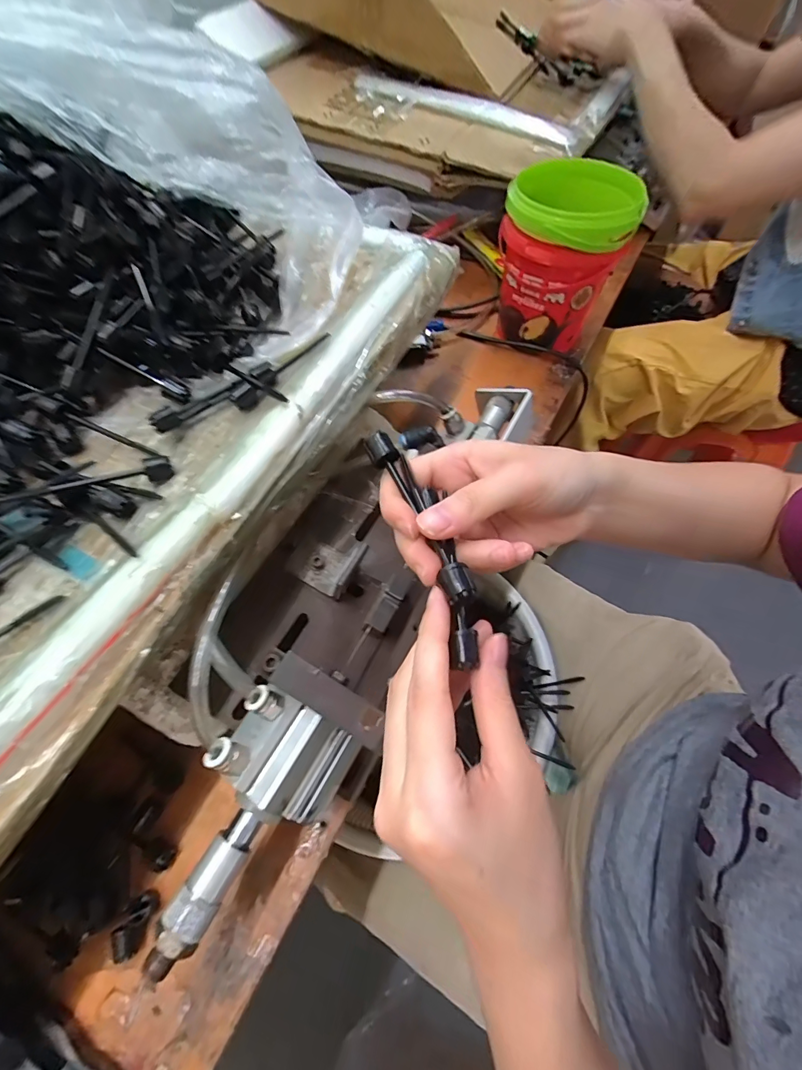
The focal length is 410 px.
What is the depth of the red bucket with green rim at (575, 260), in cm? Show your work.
Opposite edges: (565, 158), (565, 353)
Physical span ≈ 22.7 cm
Span in pixels = 353 - 158 = 195 px
Distance from the camera = focal length · physical span / span in pixels = 410 · 22.7 / 195 = 47.7 cm
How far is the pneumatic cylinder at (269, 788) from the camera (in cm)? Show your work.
Opposite edges: (374, 706), (146, 976)
Physical span ≈ 19.7 cm
Span in pixels = √((374 - 146)² + (976 - 706)²) = 353 px
Distance from the camera = focal length · physical span / span in pixels = 410 · 19.7 / 353 = 22.9 cm
